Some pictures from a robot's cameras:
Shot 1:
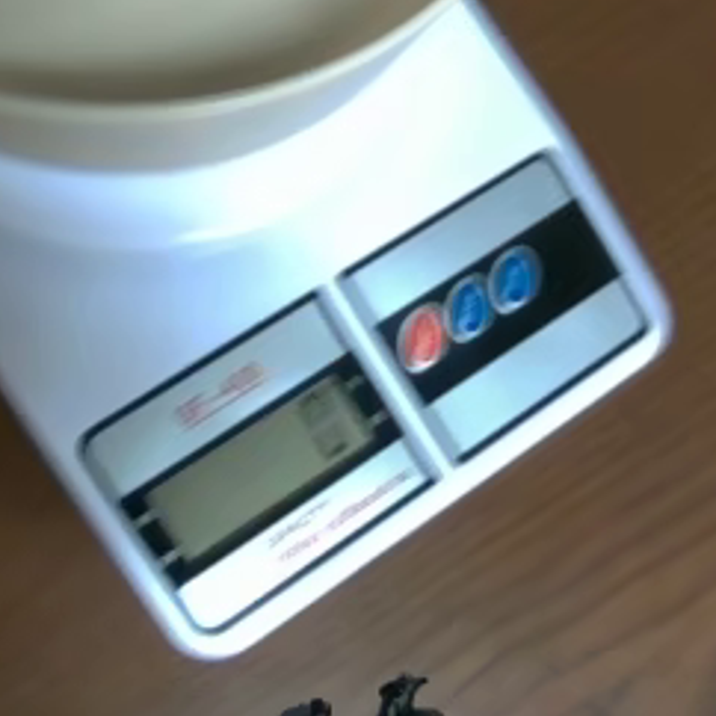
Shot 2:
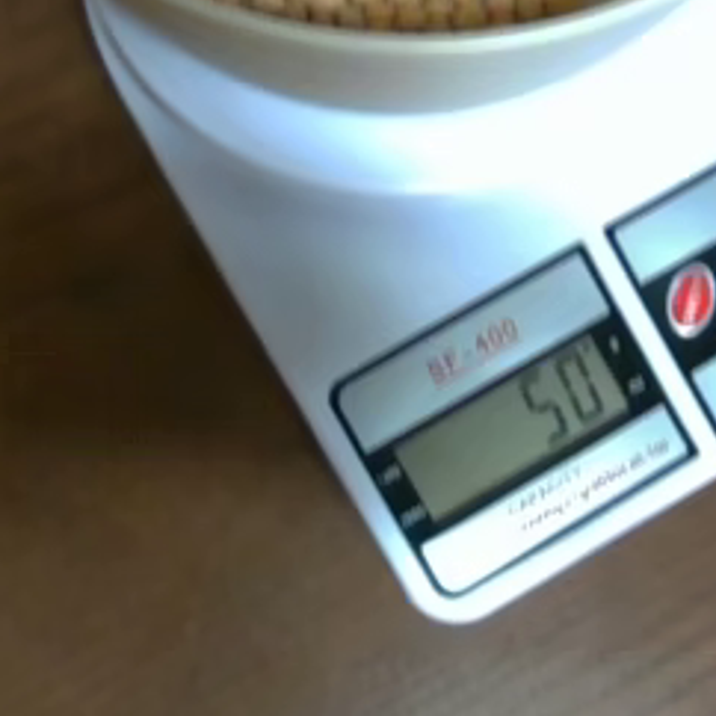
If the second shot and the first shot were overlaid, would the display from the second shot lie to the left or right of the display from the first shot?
right
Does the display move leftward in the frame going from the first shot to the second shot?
no
